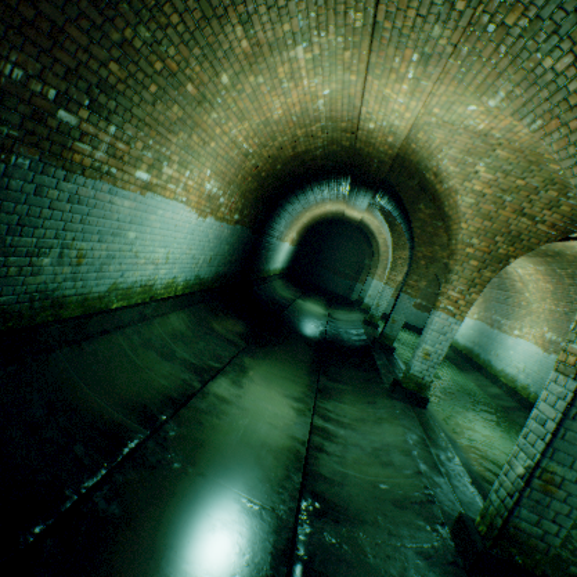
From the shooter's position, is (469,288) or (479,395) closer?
(469,288)

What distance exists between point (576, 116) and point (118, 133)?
13.3 feet

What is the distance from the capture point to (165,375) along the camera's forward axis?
19.1 ft

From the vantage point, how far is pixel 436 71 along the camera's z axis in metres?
5.09

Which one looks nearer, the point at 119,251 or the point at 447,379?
the point at 119,251

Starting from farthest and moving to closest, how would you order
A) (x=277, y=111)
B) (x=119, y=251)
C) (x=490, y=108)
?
(x=277, y=111) → (x=490, y=108) → (x=119, y=251)

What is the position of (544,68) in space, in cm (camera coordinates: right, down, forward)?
(213, -186, 407)

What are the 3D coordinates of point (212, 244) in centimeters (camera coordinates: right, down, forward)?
(-163, -92, 913)

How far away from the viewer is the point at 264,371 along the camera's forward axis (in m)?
8.46

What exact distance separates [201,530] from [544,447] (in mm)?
2848

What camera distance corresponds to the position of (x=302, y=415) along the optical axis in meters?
7.07

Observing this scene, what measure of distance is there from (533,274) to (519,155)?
10406mm

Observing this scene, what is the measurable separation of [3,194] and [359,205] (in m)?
15.5

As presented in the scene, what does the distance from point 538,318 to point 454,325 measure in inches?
365

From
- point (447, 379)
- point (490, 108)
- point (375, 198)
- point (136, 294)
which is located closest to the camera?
point (490, 108)

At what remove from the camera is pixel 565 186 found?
7.06 metres

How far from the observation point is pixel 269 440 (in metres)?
5.70

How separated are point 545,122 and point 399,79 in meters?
1.82

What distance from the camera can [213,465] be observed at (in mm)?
4558

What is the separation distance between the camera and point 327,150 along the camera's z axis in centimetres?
1024

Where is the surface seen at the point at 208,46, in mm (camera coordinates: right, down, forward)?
(-830, -2444, 4440)

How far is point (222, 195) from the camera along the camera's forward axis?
8.27m

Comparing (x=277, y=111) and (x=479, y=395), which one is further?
(x=479, y=395)
